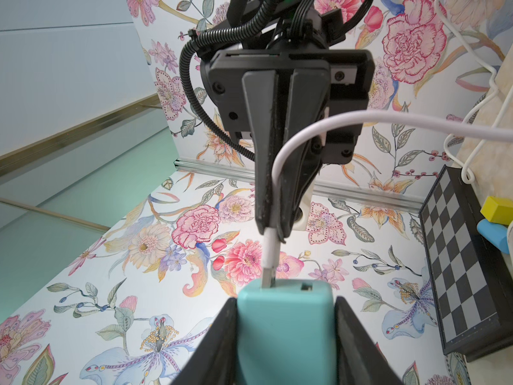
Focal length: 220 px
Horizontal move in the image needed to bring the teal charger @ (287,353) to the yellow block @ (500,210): right.
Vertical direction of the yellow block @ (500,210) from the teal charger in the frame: up
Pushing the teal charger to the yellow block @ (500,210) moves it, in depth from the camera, farther
